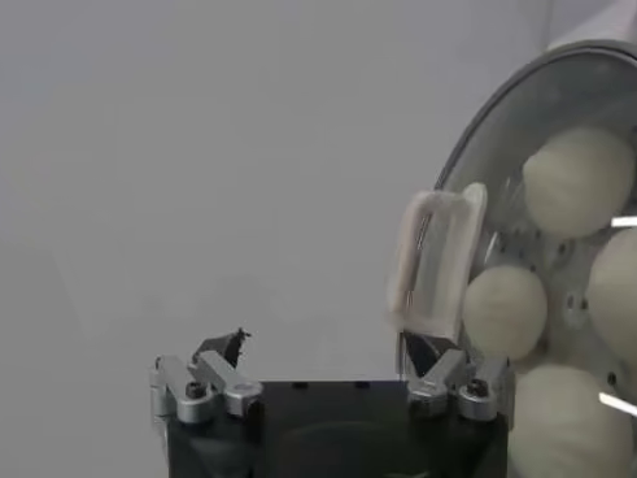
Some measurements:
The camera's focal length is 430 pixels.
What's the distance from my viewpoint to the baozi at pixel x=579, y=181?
It's about 32.3 cm away.

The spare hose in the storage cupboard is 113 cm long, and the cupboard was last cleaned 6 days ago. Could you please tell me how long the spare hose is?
The spare hose is 113 cm long.

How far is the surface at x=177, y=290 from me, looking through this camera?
53.6 cm or so.

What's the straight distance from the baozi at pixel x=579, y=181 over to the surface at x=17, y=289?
roughly 59.4 cm

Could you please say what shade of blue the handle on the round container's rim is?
It's white, not blue.

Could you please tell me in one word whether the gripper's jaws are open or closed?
Open

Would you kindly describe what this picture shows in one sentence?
A robot gripper is near a round container with a handle on its rim, holding several pale, round bun-like items above a surface with small holes, against a plain light grey background.

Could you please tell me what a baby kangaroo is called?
A joey

